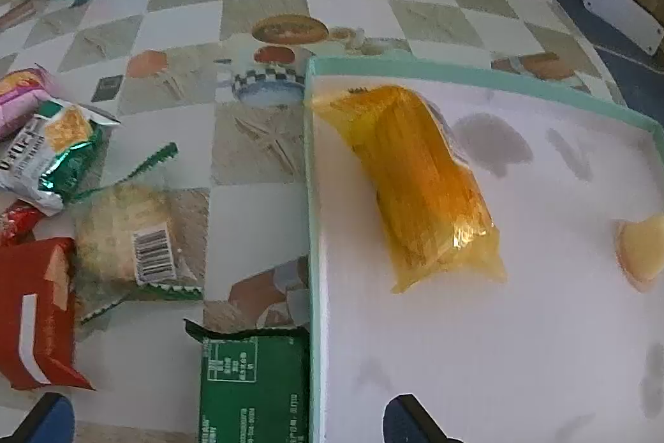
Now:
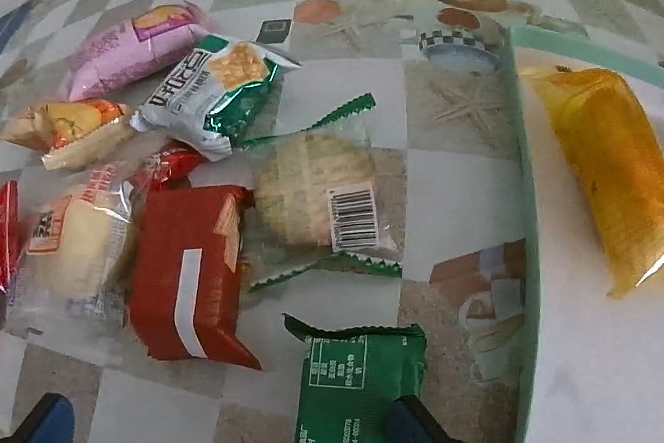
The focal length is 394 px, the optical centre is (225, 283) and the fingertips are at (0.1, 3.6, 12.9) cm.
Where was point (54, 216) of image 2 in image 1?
out of view
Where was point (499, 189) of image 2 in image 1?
[291, 210]
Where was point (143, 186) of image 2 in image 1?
out of view
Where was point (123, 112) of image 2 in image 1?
out of view
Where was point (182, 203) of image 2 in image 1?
[21, 256]
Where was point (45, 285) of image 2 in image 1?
out of view
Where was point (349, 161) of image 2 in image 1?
[150, 207]
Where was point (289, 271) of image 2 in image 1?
[108, 305]
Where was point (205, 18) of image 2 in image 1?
[50, 80]
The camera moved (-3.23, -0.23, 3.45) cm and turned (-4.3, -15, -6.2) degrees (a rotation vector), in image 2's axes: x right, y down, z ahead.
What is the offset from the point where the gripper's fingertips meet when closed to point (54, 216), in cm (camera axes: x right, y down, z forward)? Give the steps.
Same point in image 1: out of view, so can't triangulate
Depth ≈ 17.0 cm
Right of the camera ≈ -8.0 cm
Down from the camera ≈ -3.1 cm
From the fingertips = (right, down, depth) − fingertips = (-8.0, -3.1, 17.0) − (0.1, 3.6, 12.9) = (-8.1, -6.7, 4.1) cm
Between the fingers? no
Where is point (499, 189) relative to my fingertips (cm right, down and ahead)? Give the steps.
Same point in image 1: (291, 210)
Lens distortion: too large to triangulate
Depth ≈ 13.6 cm
Right of the camera ≈ 11.8 cm
Down from the camera ≈ -4.1 cm
From the fingertips = (right, down, depth) − fingertips = (11.8, -4.1, 13.6) − (0.1, 3.6, 12.9) = (11.7, -7.7, 0.7) cm
Between the fingers? no
